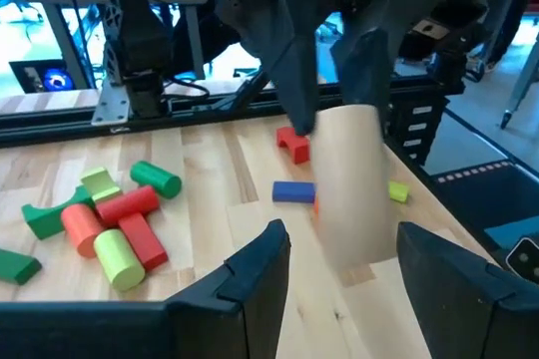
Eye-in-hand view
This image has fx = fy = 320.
Reaching the plain wood cylinder at [348, 158] means the fingers travel 0.00 m right, 0.02 m up and 0.02 m forward.
In the pointing direction, the distance still to close between the jaws and the wooden cylinder at [81, 222] is 0.20 m.
The wooden cylinder at [81, 222] is positioned to the gripper's left.
